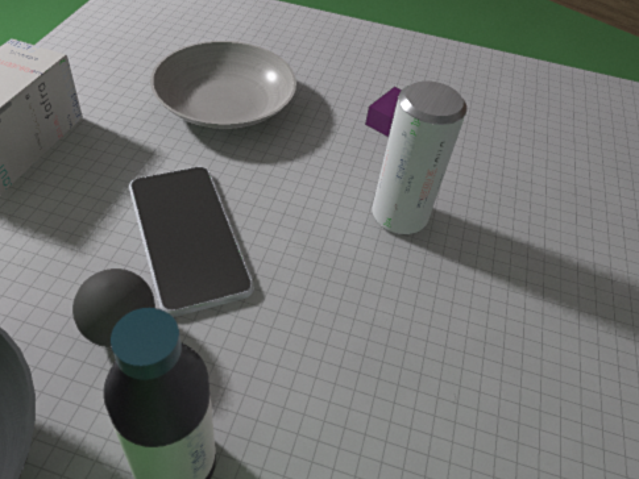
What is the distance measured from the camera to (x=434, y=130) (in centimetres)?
43.4

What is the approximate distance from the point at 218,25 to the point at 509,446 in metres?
0.59

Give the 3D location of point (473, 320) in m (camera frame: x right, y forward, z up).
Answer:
(0.125, 0.475, -0.066)

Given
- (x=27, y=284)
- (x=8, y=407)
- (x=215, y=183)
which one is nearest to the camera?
(x=8, y=407)

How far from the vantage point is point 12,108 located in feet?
1.61

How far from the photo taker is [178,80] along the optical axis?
24.81 inches

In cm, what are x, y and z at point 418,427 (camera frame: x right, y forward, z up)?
(6.9, 41.1, -13.2)

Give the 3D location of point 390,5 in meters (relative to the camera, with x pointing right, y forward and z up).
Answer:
(0.333, 2.691, 1.098)

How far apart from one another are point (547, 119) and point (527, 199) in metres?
0.15

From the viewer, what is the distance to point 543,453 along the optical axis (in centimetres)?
40.8

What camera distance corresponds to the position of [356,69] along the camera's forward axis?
2.296ft

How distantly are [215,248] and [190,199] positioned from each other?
6.2 centimetres

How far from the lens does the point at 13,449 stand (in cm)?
34.6

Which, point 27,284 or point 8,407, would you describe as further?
point 27,284

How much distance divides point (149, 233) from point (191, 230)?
0.04m

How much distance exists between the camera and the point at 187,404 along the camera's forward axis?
0.928 feet

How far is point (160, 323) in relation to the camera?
26.5 centimetres

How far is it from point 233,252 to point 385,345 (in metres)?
0.15

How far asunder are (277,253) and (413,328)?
131 millimetres

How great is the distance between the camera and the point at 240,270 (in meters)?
0.47

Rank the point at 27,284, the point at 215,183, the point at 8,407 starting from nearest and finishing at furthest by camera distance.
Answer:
the point at 8,407
the point at 27,284
the point at 215,183
